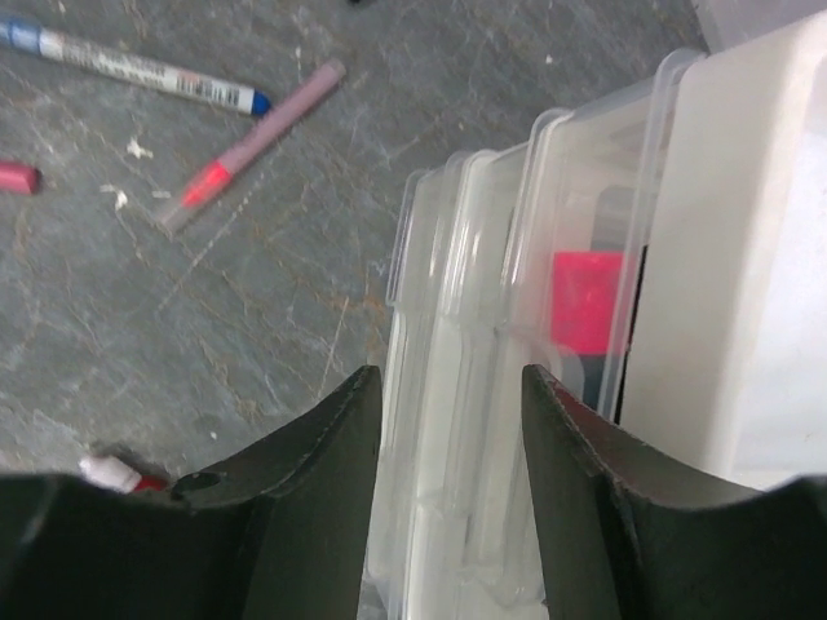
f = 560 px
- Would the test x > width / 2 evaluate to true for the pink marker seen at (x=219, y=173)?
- No
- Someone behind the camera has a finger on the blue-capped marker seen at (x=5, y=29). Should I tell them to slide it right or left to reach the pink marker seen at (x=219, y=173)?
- Right
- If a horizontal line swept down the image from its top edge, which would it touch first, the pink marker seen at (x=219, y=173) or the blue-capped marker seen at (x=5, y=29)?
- The blue-capped marker
